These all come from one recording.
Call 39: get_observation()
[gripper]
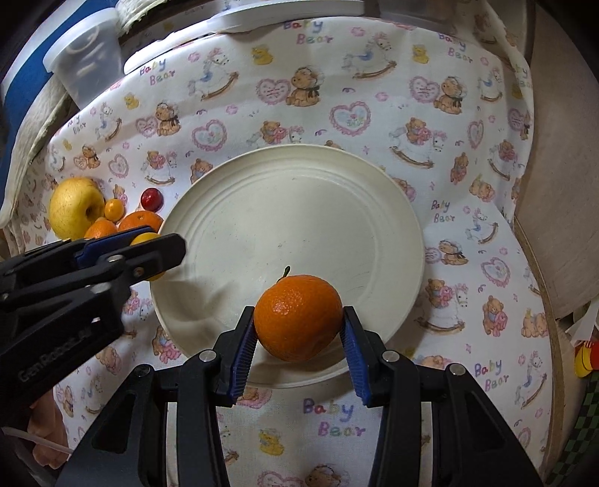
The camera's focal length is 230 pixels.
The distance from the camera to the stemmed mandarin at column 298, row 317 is 9.4cm.
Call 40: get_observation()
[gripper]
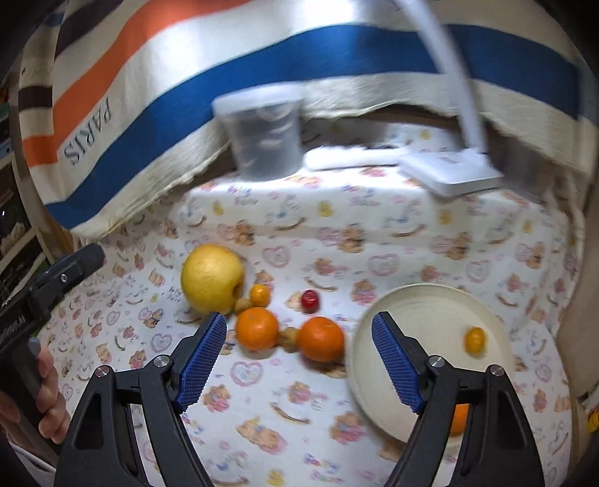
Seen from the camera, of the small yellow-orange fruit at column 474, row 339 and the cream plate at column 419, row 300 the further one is the cream plate.
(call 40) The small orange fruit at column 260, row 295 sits 28.3cm from the camera.
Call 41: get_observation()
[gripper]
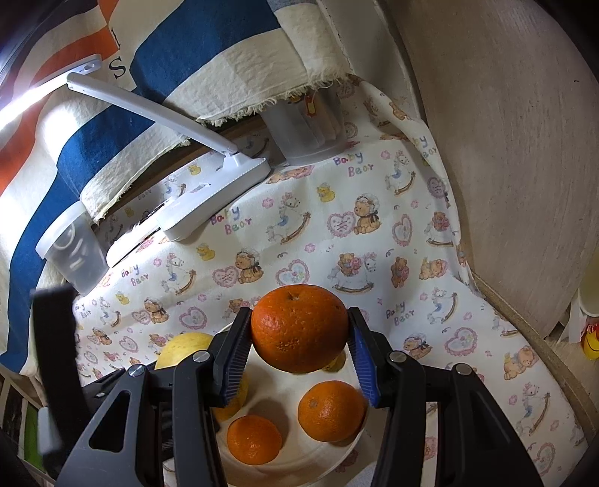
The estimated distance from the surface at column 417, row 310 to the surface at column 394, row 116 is 21.3cm.
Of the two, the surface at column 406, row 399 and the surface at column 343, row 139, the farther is the surface at column 343, row 139.
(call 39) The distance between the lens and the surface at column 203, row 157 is 20.4cm.
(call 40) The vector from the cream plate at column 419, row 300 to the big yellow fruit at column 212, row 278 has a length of 24.7cm.
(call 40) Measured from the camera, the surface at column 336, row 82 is 19.1cm away.
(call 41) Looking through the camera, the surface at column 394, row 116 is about 18.9cm away.
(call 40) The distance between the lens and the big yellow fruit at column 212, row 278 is 24.0cm.
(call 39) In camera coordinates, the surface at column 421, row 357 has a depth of 12.9cm.
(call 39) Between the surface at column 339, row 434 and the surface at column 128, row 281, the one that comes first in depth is the surface at column 128, row 281.
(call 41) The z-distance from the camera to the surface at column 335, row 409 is 12.6cm.
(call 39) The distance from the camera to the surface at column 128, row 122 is 15.7cm.
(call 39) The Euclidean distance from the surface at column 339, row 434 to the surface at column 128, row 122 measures 31.4cm.
